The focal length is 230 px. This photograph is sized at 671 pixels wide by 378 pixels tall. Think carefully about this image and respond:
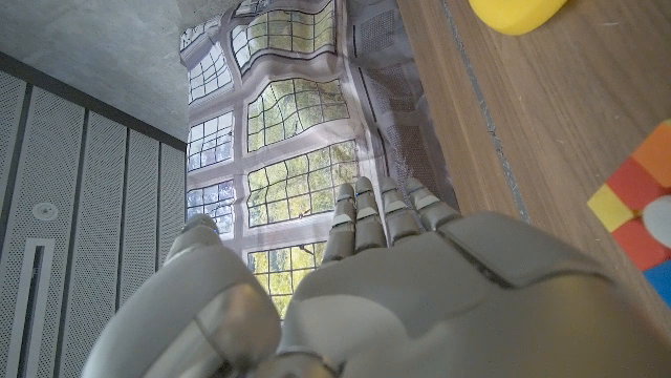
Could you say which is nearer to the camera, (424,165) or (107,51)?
(424,165)

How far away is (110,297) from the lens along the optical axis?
1.135 metres

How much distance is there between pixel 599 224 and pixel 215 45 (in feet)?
3.513

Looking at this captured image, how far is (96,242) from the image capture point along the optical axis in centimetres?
112.9

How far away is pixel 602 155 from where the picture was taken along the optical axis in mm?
177

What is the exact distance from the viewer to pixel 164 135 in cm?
161.8

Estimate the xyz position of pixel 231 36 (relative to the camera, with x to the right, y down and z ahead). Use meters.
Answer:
(-0.342, -0.504, 0.805)

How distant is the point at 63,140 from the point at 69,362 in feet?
2.943

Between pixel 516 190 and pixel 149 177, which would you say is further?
pixel 149 177

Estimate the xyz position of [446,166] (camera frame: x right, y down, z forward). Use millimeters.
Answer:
(291, -66, 586)

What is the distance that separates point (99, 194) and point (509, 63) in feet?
5.445

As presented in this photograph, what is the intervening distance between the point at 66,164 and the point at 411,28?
154.3cm

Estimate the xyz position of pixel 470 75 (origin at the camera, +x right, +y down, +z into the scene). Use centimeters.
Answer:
(21.4, -16.9, 35.8)

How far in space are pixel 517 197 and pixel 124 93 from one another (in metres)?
1.745

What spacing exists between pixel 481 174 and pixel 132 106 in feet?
5.795

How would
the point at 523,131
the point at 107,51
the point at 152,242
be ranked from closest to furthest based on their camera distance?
the point at 523,131 → the point at 107,51 → the point at 152,242

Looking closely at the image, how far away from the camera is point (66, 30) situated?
3.070 ft

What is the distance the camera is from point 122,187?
4.246 ft

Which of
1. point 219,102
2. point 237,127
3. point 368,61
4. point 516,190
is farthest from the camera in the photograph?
point 219,102

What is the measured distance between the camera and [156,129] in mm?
1577

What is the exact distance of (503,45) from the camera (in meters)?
0.262

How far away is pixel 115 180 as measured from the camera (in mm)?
1268

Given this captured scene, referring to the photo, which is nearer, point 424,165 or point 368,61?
point 424,165
